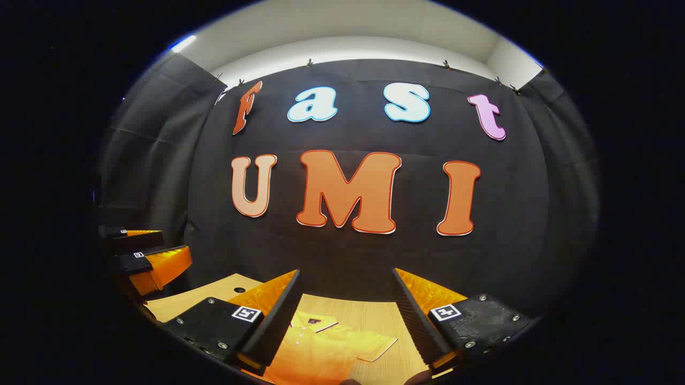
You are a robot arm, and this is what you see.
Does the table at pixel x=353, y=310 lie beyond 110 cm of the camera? no
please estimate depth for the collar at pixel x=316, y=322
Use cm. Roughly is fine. roughly 41 cm
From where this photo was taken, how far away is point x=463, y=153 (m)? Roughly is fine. roughly 0.50 m
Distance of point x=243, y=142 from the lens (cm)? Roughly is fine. roughly 65 cm
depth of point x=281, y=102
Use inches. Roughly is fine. roughly 24 in
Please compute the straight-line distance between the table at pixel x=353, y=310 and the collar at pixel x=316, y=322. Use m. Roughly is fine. roughly 0.16 m
